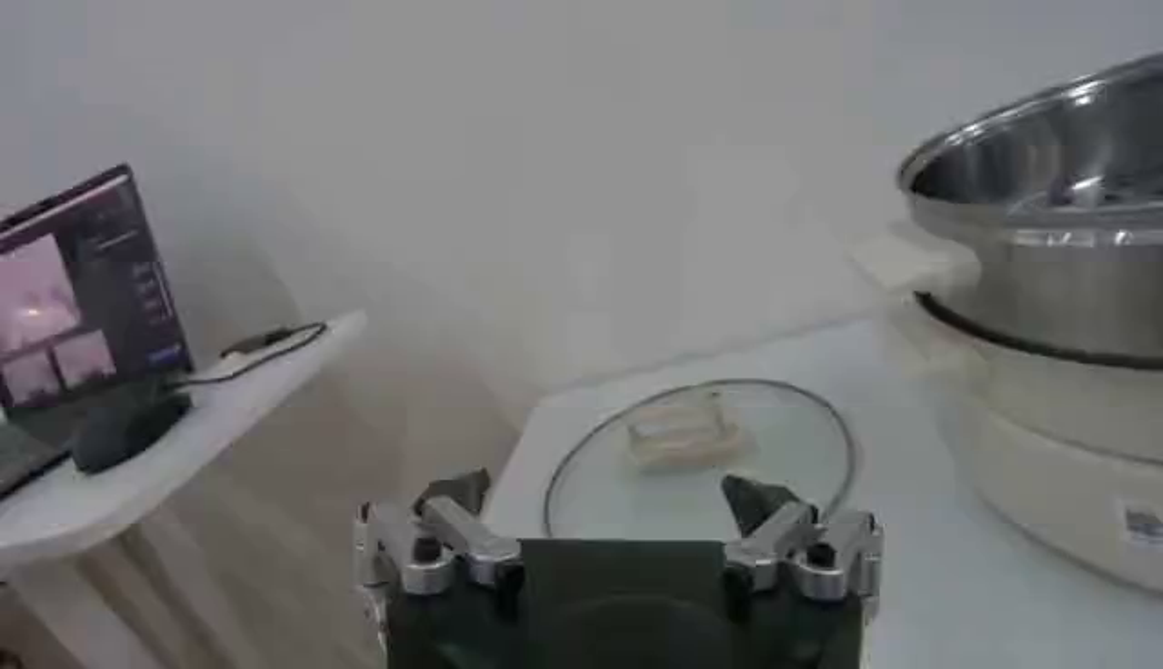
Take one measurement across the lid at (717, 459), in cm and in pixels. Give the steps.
Real size ≈ 29.1 cm
Endpoints: (566, 459), (854, 459)
Apparent size = 854 − 566 = 288 px
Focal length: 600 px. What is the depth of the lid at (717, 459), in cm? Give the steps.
Distance = focal length × real size ÷ apparent size = 600 × 29.1 ÷ 288 = 60.6 cm
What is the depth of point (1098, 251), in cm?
24.4
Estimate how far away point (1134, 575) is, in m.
0.31
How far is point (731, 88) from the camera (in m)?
0.63
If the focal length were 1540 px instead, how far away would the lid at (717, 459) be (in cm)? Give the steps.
Distance = focal length × real size ÷ apparent size = 1540 × 29.1 ÷ 288 = 155.6 cm
